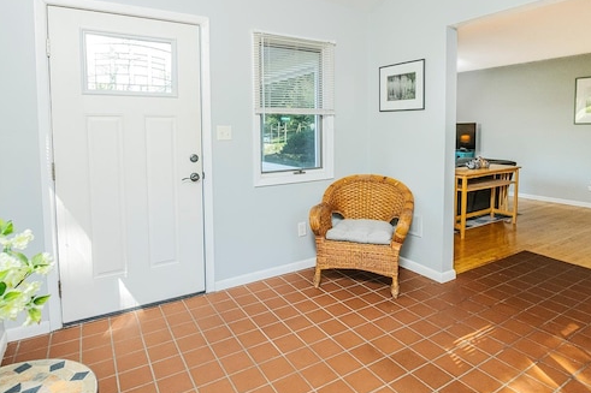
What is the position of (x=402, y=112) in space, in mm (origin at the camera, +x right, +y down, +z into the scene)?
(929, -732, 3354)

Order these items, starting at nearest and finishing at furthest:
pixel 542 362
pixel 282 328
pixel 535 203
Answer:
pixel 542 362 → pixel 282 328 → pixel 535 203

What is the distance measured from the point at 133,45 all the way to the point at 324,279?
89.0 inches

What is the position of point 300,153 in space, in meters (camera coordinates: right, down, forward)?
(0.05, -0.39, 3.49)

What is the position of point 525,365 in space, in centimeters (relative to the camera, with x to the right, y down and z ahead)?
(120, 88, 208)

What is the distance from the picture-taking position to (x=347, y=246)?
9.94ft

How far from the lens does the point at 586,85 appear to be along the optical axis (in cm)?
586

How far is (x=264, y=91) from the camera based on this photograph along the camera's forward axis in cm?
314

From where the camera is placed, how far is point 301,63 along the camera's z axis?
11.0ft

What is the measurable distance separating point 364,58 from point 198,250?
2262 millimetres

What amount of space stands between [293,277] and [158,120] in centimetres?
165

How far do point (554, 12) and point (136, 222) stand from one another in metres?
4.19

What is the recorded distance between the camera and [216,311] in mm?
2772

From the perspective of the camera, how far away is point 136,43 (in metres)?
2.59

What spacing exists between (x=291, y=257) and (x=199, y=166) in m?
1.16

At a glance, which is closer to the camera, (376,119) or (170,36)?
(170,36)

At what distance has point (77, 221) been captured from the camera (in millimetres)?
2562

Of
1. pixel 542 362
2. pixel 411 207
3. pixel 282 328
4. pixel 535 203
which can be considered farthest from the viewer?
pixel 535 203

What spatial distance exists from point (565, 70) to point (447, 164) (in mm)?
4666

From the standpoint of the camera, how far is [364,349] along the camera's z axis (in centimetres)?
228

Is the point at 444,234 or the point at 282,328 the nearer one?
the point at 282,328

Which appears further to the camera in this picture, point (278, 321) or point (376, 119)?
point (376, 119)

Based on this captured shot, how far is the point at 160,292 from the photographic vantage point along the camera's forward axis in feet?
9.51
